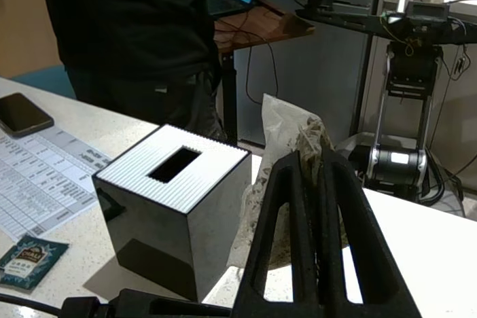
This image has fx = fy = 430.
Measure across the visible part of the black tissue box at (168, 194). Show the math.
Actual size ≈ 19.7 cm
Opposite edges: (142, 277), (189, 132)
Apparent size = √((189 - 142)² + (277 - 132)²) = 152 px
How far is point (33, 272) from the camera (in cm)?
57.2
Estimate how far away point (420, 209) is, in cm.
66.7
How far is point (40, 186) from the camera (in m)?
0.712
